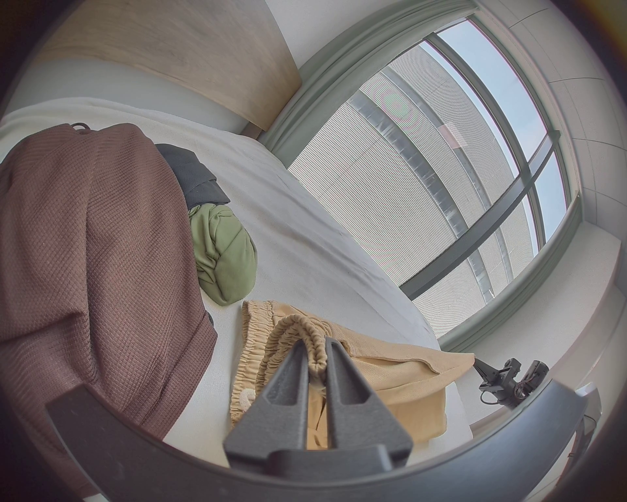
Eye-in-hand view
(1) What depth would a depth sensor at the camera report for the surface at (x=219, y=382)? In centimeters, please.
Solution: 11.4cm
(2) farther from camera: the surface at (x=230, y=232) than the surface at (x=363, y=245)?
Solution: no
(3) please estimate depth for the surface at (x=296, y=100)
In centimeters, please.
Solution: 78.6cm
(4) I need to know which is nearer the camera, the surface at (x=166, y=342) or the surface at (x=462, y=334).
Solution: the surface at (x=166, y=342)
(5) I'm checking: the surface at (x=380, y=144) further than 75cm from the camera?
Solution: yes
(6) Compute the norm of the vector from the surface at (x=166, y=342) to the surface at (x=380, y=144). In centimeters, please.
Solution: 128.2cm
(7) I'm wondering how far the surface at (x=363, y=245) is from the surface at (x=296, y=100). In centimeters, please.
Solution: 106.9cm
